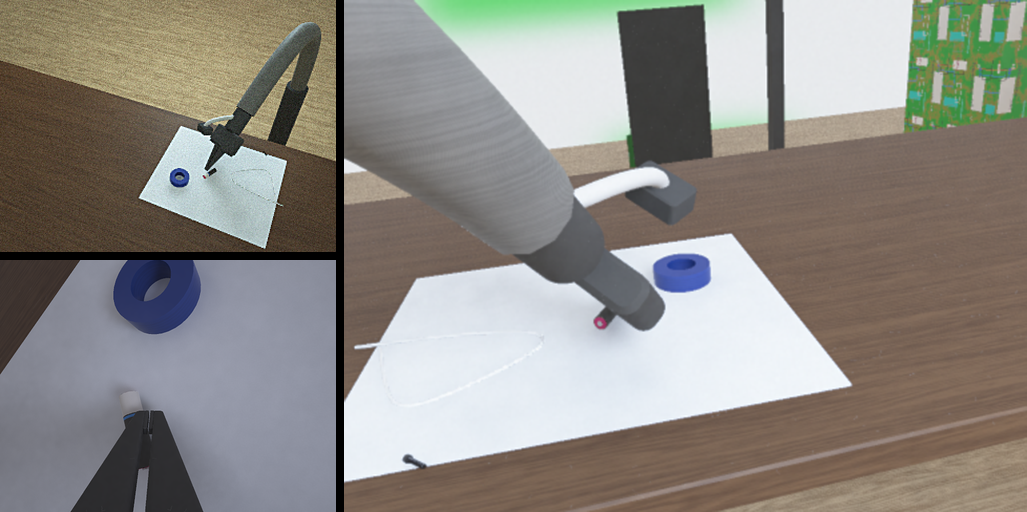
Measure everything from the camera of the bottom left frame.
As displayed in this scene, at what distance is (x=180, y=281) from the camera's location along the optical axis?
0.422ft

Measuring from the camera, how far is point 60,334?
197 millimetres

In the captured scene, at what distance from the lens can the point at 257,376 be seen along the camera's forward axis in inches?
4.59

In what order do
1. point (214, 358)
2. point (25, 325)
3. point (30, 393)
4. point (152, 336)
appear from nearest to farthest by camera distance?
point (214, 358) → point (152, 336) → point (30, 393) → point (25, 325)

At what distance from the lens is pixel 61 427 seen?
0.17 m

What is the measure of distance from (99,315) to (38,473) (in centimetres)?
15.0

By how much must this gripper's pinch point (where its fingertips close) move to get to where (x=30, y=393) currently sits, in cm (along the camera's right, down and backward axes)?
(-12.6, -1.0, -7.3)

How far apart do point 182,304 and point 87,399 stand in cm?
10.7

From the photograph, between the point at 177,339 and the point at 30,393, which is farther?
the point at 30,393

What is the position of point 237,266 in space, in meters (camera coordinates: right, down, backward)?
(0.047, -0.082, -0.135)

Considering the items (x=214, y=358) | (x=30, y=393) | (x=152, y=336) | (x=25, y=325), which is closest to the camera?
(x=214, y=358)

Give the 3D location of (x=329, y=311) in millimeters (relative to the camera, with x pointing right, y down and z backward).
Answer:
(88, -41, -108)

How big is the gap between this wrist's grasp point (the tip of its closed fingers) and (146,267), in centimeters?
10.7

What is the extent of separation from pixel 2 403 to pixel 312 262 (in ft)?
0.97

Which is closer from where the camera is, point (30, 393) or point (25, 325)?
point (30, 393)

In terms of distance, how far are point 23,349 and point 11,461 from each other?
0.381ft

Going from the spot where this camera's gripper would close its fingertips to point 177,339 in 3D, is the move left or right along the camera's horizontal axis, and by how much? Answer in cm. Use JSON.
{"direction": "right", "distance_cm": 1.8}

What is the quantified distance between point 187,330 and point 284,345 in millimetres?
62

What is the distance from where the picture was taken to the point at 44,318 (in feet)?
0.70

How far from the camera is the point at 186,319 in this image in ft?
0.47

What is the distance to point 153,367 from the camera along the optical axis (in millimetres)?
146

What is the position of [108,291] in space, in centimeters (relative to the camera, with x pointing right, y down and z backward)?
(-5.4, -8.7, -18.1)

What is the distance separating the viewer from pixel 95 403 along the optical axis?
0.16 meters

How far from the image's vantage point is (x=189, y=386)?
0.13 meters

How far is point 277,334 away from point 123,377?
0.11 metres
